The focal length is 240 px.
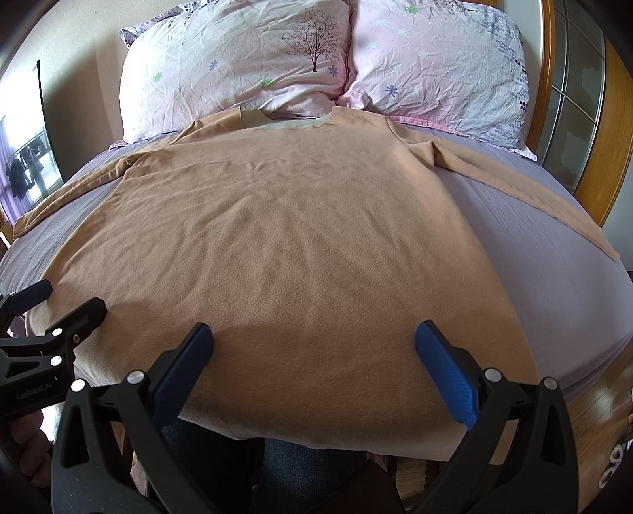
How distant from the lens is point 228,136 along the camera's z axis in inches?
12.13

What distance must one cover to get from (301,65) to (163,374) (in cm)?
50.2

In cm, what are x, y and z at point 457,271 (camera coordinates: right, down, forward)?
(8.9, 0.7, 12.9)

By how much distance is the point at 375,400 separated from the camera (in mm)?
83

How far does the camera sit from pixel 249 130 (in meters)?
0.321

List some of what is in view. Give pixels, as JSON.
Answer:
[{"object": "bed", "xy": [554, 252]}]

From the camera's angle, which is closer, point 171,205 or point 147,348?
point 147,348

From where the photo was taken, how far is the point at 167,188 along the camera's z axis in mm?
204

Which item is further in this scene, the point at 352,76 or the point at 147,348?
the point at 352,76

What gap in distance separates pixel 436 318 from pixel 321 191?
125mm

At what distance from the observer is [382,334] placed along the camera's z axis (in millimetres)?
105

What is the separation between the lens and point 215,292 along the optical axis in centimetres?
12.1

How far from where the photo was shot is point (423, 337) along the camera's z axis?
95 mm

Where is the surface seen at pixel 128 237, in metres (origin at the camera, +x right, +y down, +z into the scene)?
(-0.149, -0.018, 0.156)

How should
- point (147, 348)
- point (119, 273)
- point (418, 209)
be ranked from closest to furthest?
point (147, 348)
point (119, 273)
point (418, 209)

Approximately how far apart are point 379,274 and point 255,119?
0.391m

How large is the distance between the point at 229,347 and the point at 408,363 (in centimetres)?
8.0

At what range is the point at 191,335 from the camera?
0.291ft
